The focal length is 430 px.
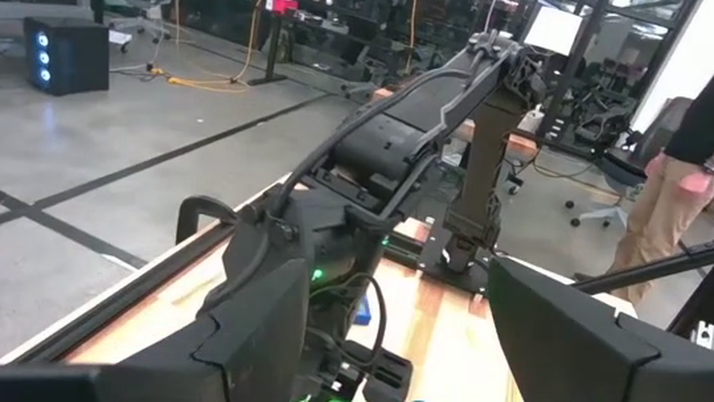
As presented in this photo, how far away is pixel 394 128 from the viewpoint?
316mm

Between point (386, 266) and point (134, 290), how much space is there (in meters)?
0.40

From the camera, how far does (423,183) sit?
314 millimetres

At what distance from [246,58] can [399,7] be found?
83.99 inches

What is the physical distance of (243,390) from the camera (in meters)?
0.06

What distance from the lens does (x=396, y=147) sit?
30.4 centimetres

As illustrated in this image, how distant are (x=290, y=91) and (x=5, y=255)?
372.7 cm

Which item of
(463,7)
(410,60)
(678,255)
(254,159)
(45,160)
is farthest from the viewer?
(410,60)

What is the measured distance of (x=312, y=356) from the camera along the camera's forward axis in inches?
11.67

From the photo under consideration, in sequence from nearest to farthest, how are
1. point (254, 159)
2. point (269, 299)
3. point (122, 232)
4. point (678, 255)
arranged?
point (269, 299)
point (678, 255)
point (122, 232)
point (254, 159)

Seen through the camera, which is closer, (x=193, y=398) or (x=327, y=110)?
(x=193, y=398)

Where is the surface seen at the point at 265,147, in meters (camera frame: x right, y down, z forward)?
(-0.740, -0.432, 3.474)

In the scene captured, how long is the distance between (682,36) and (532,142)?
283.6 cm

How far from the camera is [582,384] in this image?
0.07 meters

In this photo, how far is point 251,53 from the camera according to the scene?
17.589ft

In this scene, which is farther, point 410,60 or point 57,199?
point 410,60

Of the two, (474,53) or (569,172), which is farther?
(569,172)

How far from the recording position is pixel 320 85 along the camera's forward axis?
5.53 metres

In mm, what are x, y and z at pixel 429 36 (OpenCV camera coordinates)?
(740, -1688, 4368)

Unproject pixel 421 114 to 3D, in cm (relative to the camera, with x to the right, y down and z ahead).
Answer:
(5.1, -6.9, 34.0)

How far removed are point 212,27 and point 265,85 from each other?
1.03 m

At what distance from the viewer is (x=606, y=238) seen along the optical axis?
3338 millimetres

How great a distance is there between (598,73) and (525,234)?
204.3cm
